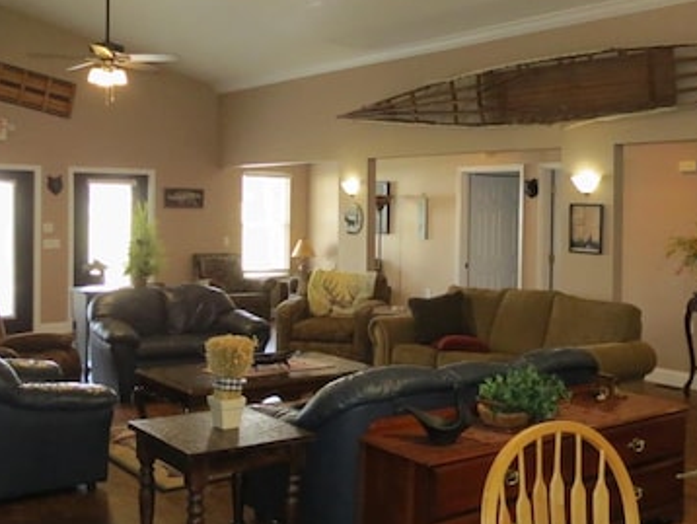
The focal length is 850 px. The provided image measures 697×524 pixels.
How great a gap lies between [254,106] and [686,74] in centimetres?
578

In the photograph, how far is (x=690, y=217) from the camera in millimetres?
7643

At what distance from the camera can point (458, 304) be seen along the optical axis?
7.17 meters

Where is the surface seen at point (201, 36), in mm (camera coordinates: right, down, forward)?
(-1648, -2532, 9331)

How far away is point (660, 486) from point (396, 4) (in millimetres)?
4759

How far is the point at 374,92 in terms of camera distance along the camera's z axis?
8817mm

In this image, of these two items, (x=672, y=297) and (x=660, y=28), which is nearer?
(x=660, y=28)

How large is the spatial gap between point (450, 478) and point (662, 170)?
5.45 m

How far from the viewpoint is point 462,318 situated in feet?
23.4

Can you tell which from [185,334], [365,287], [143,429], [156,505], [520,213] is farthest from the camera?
[520,213]

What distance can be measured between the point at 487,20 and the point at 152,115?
197 inches

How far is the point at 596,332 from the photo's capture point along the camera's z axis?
244 inches

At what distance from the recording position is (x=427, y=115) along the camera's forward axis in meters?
8.06

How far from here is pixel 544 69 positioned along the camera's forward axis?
7022 mm

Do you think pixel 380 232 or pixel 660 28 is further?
pixel 380 232

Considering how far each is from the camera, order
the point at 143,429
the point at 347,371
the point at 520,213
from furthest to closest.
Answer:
the point at 520,213 → the point at 347,371 → the point at 143,429

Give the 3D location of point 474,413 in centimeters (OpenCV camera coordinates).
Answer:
(54, 65, 371)

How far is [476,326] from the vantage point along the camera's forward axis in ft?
23.3

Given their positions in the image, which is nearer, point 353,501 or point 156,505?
point 353,501

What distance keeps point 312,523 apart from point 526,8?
4.82 m

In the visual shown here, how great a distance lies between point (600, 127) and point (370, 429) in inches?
167

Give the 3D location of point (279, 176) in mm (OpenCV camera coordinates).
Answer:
(-1031, -1279, 12522)

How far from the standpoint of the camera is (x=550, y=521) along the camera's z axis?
208 centimetres
